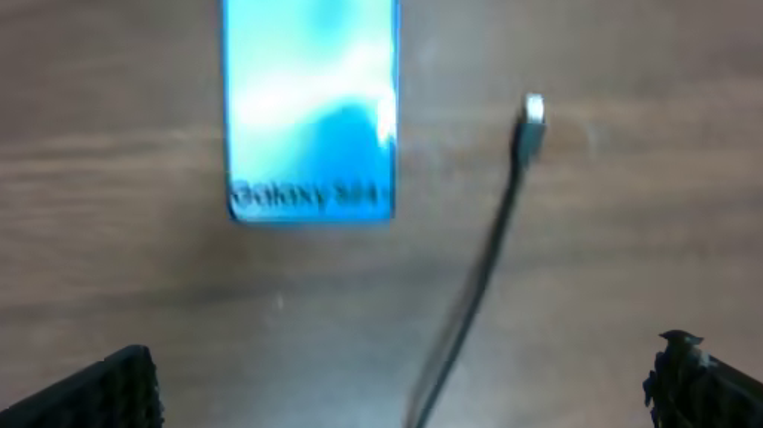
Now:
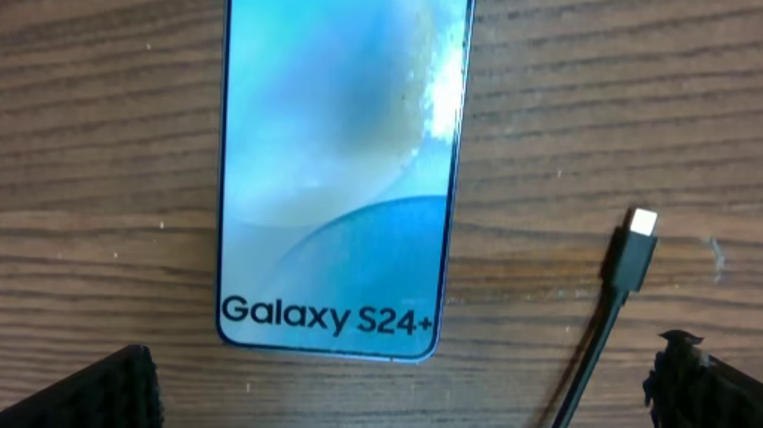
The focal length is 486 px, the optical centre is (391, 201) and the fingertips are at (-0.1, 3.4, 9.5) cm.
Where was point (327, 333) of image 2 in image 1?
[313, 206]
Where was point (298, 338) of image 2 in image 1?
[291, 213]
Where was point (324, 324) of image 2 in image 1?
[310, 199]
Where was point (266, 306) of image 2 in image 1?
[265, 188]
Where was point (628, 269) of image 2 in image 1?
[526, 146]
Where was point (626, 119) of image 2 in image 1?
[514, 30]
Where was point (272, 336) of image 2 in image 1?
[272, 213]
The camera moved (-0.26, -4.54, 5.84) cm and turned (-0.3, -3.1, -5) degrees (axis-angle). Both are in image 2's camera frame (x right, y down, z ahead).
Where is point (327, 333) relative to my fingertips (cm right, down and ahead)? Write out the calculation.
In image 1: (313, 206)
Lens distortion: small
Corrected for the turn = (313, 206) rotated by (0.3, 3.1, 5) degrees = (340, 198)
Parallax in y = 198 - 333 = -135 px
Pixels from centre = 198 - 201 = -3 px
Depth = (focal length * move down - pixels from centre * move ahead) / parallax = (486 * (-4.54) - (-3) * 5.84) / (-135) = (-2206.44 - (-17.52)) / (-135) = -2188.92 / (-135) = 16.2 cm
Right of the camera = (x - centre x) * depth / focal length = (327 - 391) * 16.2 / 486 = -2.1 cm
Down from the camera = (y - centre y) * depth / focal length = (333 - 201) * 16.2 / 486 = 4.4 cm
Offset = (right, down, depth) - fingertips = (-2.1, 4.4, 16.2) - (-0.1, 3.4, 9.5) = (-2.0, 1.0, 6.7) cm
Between the fingers? no
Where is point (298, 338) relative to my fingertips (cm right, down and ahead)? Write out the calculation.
In image 1: (291, 213)
Lens distortion: small
Corrected for the turn = (291, 213) rotated by (0.3, 3.1, 5) degrees = (318, 203)
Parallax in y = 203 - 338 = -135 px
Pixels from centre = 203 - 201 = 2 px
Depth = (focal length * move down - pixels from centre * move ahead) / parallax = (486 * (-4.54) - 2 * 5.84) / (-135) = (-2206.44 - 11.68) / (-135) = -2218.12 / (-135) = 16.4 cm
Right of the camera = (x - centre x) * depth / focal length = (298 - 391) * 16.4 / 486 = -3.1 cm
Down from the camera = (y - centre y) * depth / focal length = (338 - 201) * 16.4 / 486 = 4.6 cm
Offset = (right, down, depth) - fingertips = (-3.1, 4.6, 16.4) - (-0.1, 3.4, 9.5) = (-3.0, 1.2, 6.9) cm
Between the fingers? no
